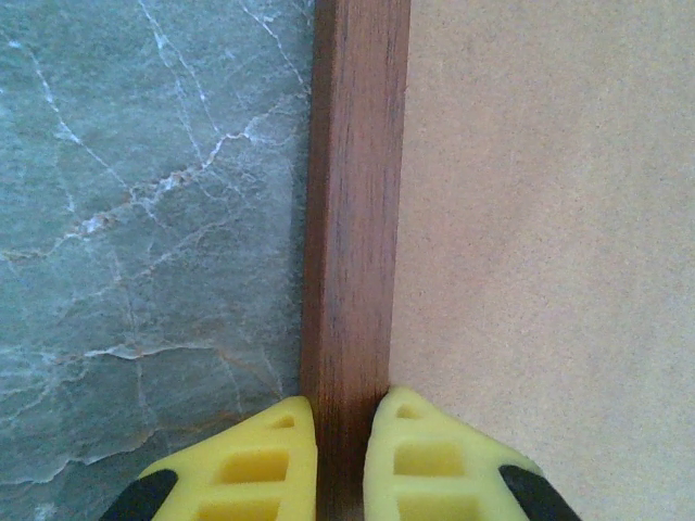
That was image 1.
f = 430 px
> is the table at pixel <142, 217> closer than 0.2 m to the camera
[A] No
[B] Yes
B
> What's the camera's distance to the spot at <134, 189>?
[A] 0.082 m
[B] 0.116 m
A
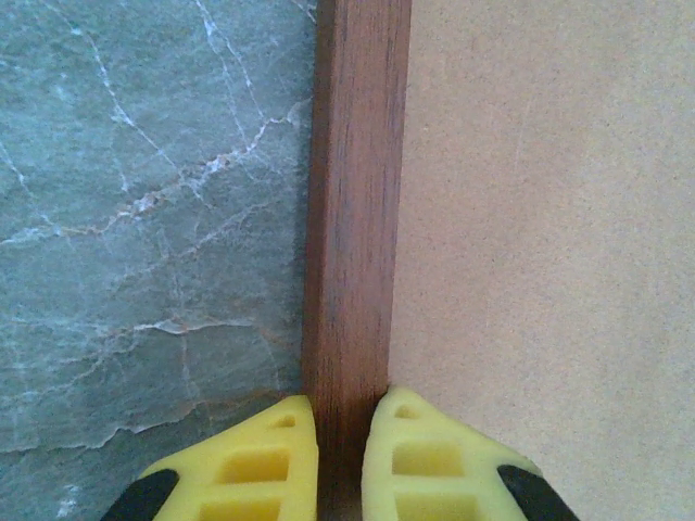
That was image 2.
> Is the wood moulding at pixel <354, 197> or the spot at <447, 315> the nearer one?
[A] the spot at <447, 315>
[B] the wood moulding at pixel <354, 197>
B
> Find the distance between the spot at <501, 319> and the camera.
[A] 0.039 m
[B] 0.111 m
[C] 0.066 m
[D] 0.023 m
B
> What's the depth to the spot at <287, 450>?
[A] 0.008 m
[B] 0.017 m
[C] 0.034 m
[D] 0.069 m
D
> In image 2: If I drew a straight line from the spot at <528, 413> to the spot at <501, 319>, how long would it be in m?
0.029 m.
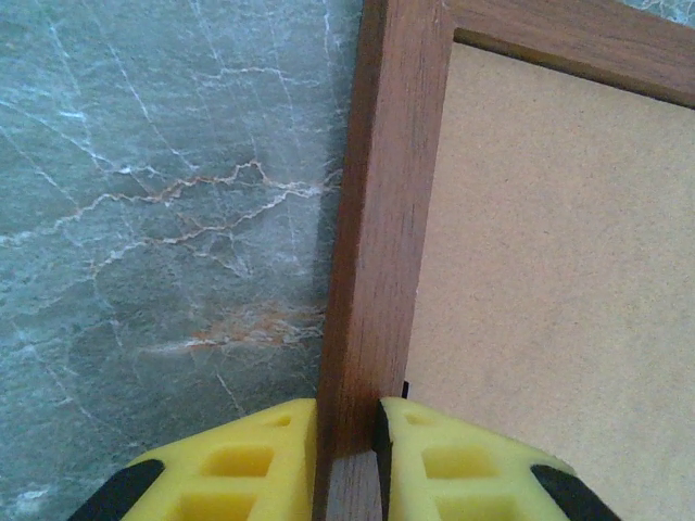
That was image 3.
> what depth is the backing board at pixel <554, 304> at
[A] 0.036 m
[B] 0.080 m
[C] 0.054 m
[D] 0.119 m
D
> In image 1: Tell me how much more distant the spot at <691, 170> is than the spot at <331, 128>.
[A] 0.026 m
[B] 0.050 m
B
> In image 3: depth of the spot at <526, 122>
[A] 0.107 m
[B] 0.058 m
A
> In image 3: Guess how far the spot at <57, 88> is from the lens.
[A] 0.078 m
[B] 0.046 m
A
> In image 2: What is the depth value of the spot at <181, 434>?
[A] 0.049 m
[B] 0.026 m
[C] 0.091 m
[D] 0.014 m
C
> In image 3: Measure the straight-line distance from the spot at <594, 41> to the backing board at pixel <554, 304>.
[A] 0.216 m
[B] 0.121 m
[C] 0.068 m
C
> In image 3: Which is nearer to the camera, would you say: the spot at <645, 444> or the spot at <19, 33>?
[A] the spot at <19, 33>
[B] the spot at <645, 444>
A
